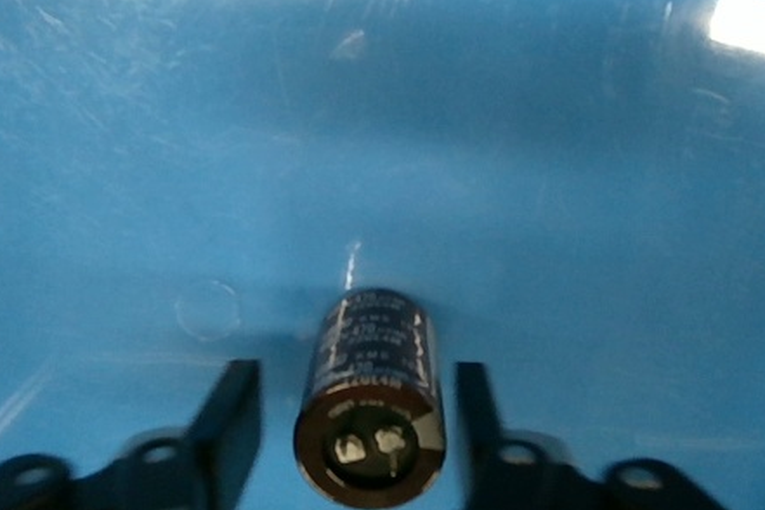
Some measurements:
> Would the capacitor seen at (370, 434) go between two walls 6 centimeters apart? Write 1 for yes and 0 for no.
1
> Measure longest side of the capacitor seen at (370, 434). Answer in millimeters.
49 millimeters
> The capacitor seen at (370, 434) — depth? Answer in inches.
5.1 inches
